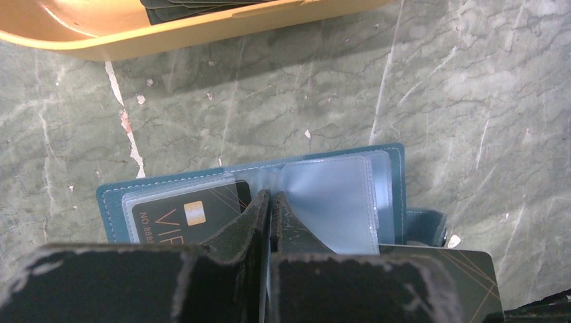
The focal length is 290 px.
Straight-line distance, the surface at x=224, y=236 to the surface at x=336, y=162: 8 cm.
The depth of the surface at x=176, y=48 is 13 cm.
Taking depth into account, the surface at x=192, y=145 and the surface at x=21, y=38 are 7 cm apart.
